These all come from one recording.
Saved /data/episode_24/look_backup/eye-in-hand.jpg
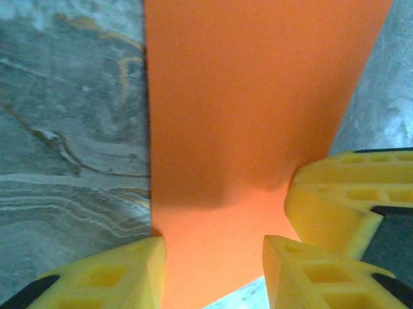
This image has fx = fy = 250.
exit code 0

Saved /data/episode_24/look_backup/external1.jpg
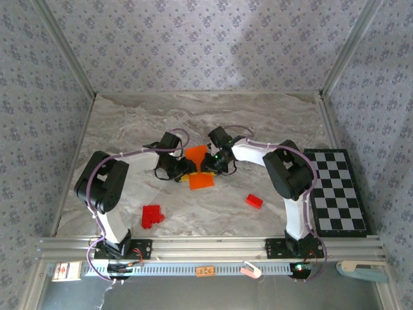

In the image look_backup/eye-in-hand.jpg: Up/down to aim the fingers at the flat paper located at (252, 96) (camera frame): up
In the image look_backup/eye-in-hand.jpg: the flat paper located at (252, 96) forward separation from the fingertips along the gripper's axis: 17 millimeters
